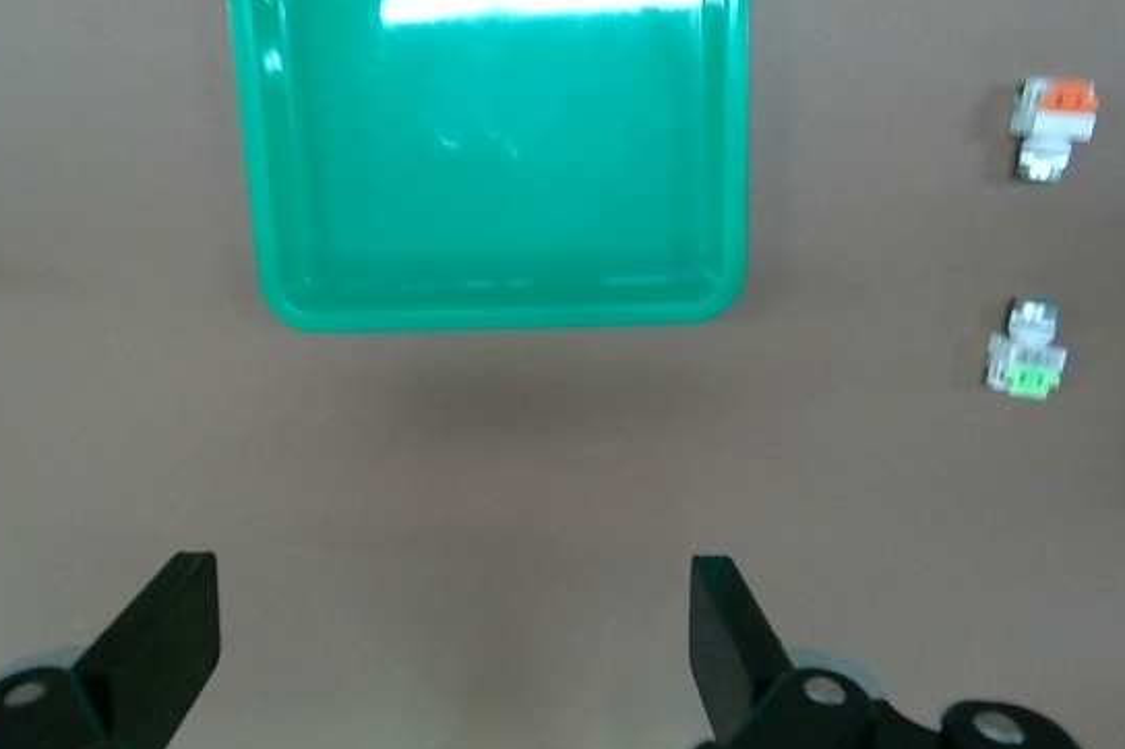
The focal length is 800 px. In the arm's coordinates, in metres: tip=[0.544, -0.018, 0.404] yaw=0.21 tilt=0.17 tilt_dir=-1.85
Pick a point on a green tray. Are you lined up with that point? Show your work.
Green tray: pixel (497, 110)
Spot straight below the gripper: (537, 221)
Offset right in the image ≈ -0.027 m
Offset up in the image ≈ 0.076 m
Image right, in the arm's axes = (cos(yaw), sin(yaw)) = (cos(0.21), sin(0.21)) = (0.978, 0.208)
Image up, in the arm's axes = (-sin(yaw), cos(yaw)) = (-0.208, 0.978)
Move = offset right · image right + offset up · image up = -0.027 · (0.978, 0.208) + 0.076 · (-0.208, 0.978) = (-0.042, 0.069) m
Target = tip + move = (0.544, -0.018) + (-0.042, 0.069) = (0.502, 0.051) m
Length of the move = √((-0.042)² + 0.069²) = 0.081 m
Lined up (within 0.02 m)? 0.081 ≥ 0.02, so no
